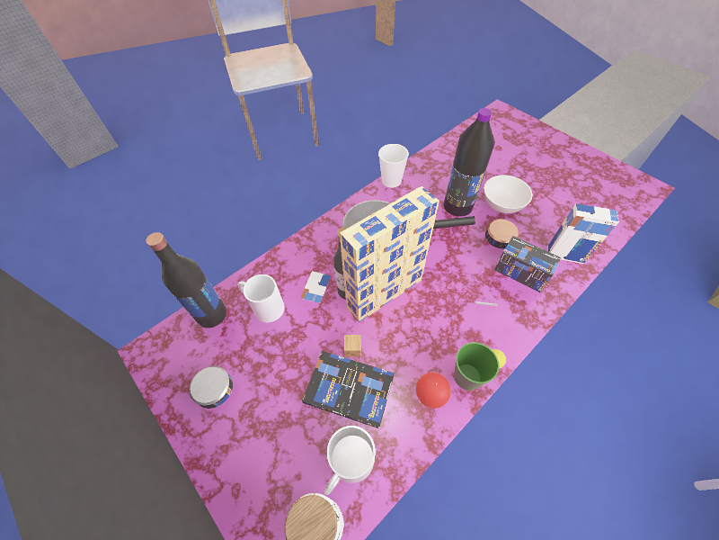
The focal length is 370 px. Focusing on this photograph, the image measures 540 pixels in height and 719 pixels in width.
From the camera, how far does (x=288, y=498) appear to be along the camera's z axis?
2.335 feet

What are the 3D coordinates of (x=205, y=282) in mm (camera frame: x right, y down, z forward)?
(-336, 26, 812)

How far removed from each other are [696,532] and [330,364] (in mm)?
1445

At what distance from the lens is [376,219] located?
2.331 ft

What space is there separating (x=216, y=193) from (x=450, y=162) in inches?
59.25

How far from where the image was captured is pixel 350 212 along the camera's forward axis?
100.4 cm

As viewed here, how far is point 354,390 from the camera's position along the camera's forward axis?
80.6 centimetres

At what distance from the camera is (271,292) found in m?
0.936

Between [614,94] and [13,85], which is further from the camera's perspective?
[13,85]

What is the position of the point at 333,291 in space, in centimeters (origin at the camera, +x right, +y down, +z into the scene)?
(-6.6, 5.5, 96.6)

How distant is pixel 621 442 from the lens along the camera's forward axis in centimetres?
142.1

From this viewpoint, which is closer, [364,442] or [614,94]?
[364,442]

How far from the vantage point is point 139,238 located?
2.020 metres

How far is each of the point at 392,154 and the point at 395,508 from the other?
120.7 centimetres

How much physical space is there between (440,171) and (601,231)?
0.502 m

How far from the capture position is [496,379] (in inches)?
32.72

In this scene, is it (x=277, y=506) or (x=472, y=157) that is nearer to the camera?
(x=277, y=506)
